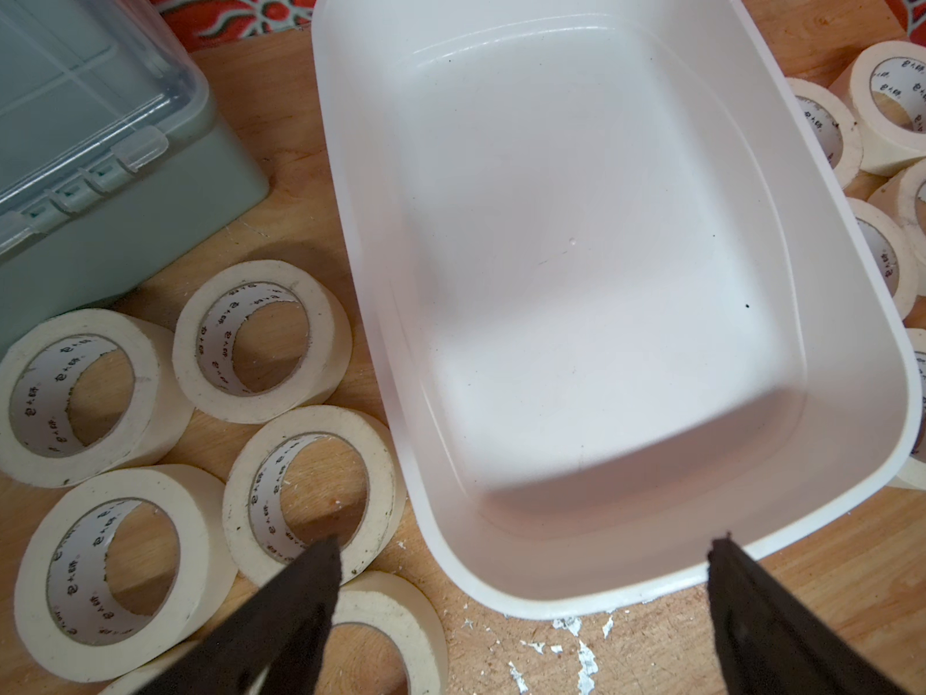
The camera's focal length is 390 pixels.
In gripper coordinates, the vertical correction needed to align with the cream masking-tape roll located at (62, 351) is 5.0 cm down.
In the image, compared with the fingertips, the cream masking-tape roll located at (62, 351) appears higher.
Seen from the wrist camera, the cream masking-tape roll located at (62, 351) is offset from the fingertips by 33.6 cm left.
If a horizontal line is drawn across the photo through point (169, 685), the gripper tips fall above it.
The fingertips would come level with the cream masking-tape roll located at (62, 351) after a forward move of 19.0 cm.
